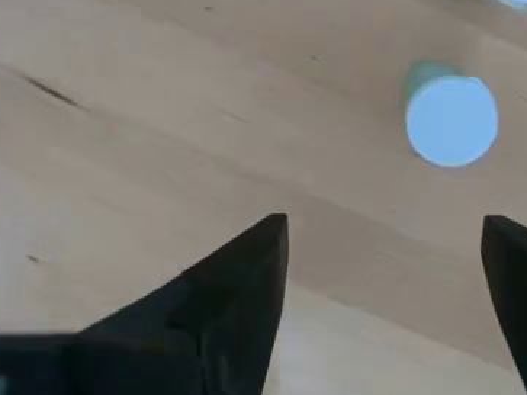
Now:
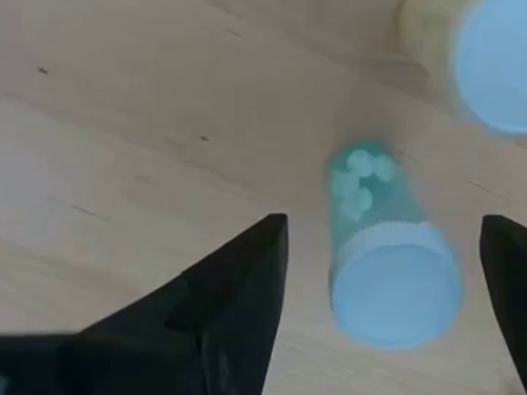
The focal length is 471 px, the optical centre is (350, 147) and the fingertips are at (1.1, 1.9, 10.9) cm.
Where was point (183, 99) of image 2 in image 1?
[303, 29]
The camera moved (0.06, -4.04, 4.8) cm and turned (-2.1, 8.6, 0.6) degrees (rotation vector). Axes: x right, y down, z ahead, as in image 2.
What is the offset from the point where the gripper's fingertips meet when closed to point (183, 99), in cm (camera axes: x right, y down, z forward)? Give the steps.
In image 1: (303, 29)
Lens distortion: small
Without the rotation = (303, 29) rotated by (2.1, -8.6, -0.6) degrees = (228, 8)
Parallax in y = 8 - 99 = -91 px
Pixels from centre = 8 - 147 = -139 px
Depth = (focal length * move down - pixels from centre * move ahead) / parallax = (471 * (-4.04) - (-139) * 4.8) / (-91) = (-1902.84 - (-667.2)) / (-91) = -1235.64 / (-91) = 13.6 cm
Right of the camera = (x - centre x) * depth / focal length = (183 - 350) * 13.6 / 471 = -4.8 cm
Down from the camera = (y - centre y) * depth / focal length = (99 - 147) * 13.6 / 471 = -1.4 cm
Offset = (right, down, depth) - fingertips = (-4.8, -1.4, 13.6) - (1.1, 1.9, 10.9) = (-5.9, -3.3, 2.7) cm
Would the fingertips close on that exact spot? no
